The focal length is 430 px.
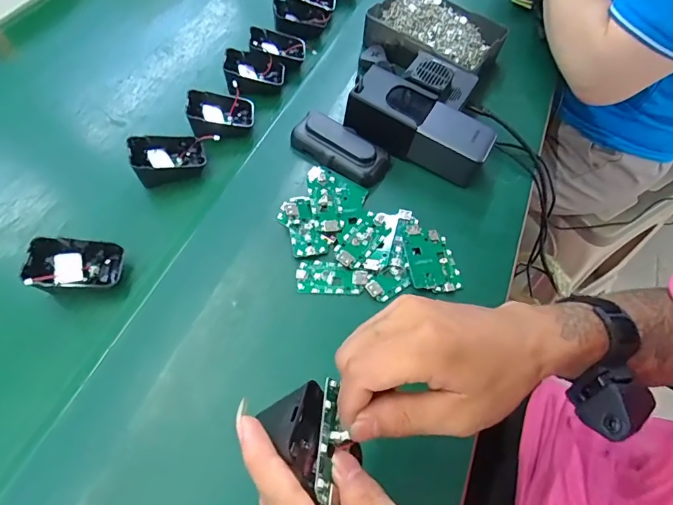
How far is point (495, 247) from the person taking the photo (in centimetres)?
42.5

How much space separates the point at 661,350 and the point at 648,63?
13.35 inches

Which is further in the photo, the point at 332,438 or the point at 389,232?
the point at 389,232

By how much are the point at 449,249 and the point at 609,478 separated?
0.235 metres

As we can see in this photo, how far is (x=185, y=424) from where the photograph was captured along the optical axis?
339 mm

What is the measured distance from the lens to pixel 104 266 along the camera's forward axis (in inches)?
15.41

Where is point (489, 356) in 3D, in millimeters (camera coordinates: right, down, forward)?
(81, 54, 225)

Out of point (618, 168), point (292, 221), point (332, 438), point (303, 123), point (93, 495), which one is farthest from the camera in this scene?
point (618, 168)

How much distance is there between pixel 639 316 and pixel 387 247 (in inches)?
8.29

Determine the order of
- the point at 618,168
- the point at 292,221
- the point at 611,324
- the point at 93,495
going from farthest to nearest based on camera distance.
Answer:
the point at 618,168 > the point at 292,221 > the point at 93,495 > the point at 611,324

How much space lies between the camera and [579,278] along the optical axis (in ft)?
2.575

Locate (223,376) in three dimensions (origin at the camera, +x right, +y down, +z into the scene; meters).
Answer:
(-0.088, 0.097, 0.352)

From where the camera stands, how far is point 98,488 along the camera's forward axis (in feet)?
1.055

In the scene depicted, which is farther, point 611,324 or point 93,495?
point 93,495

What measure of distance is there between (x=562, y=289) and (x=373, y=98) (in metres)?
0.347

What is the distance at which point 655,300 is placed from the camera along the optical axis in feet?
1.089

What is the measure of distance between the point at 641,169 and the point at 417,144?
0.440m

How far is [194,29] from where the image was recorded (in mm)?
580

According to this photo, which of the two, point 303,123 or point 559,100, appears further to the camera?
point 559,100

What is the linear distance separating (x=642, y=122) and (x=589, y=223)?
21.8cm

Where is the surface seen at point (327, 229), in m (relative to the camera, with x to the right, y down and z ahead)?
(-0.007, -0.023, 0.412)

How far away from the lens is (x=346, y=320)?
0.380 metres

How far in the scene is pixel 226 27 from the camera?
0.584m
